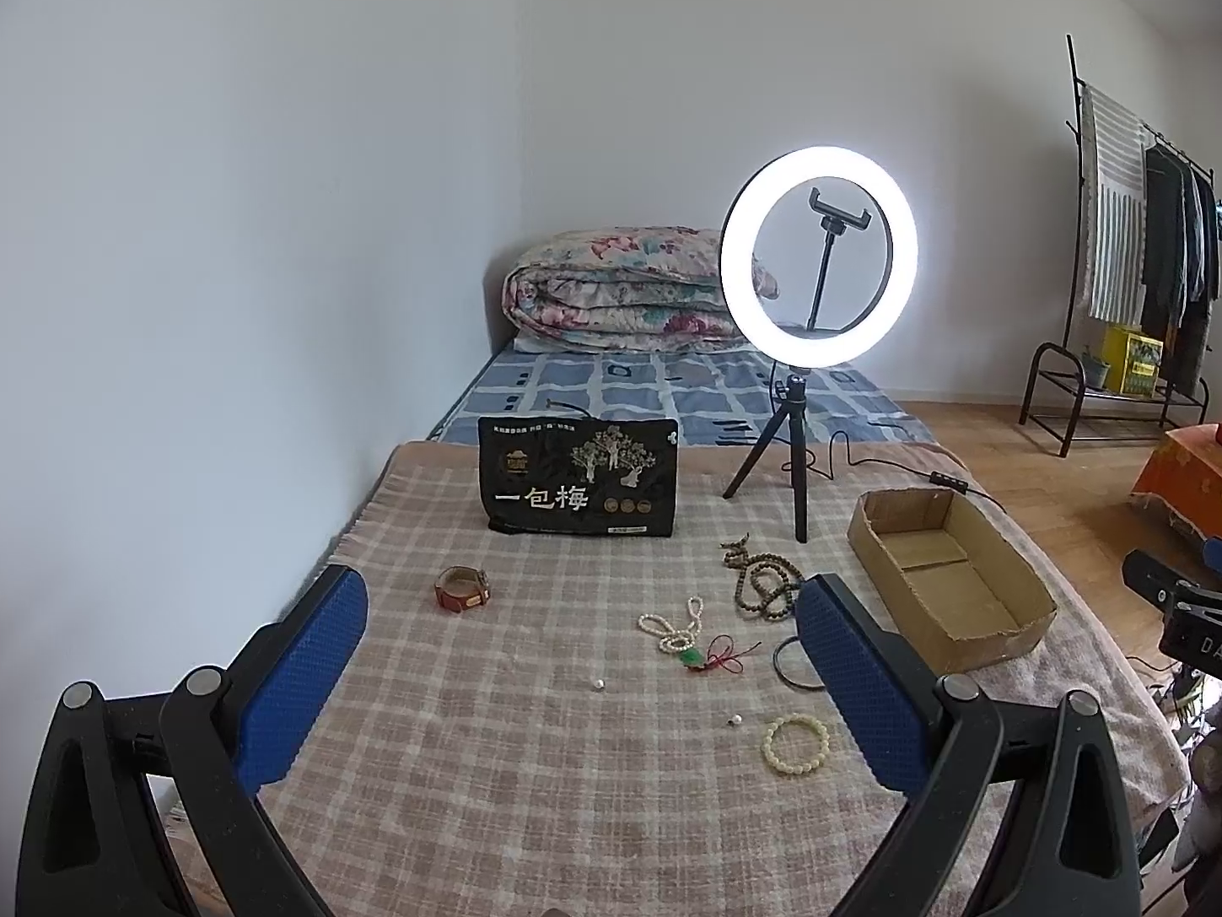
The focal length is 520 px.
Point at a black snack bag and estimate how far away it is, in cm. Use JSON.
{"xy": [579, 488], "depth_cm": 61.7}
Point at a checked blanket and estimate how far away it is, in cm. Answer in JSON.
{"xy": [491, 754], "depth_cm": 35.1}
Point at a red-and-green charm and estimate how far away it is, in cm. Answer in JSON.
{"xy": [714, 657], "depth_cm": 43.8}
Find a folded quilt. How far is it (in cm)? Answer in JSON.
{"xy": [626, 290], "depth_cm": 134.6}
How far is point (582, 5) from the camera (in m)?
1.400
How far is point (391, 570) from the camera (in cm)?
56.4
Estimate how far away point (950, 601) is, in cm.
44.8
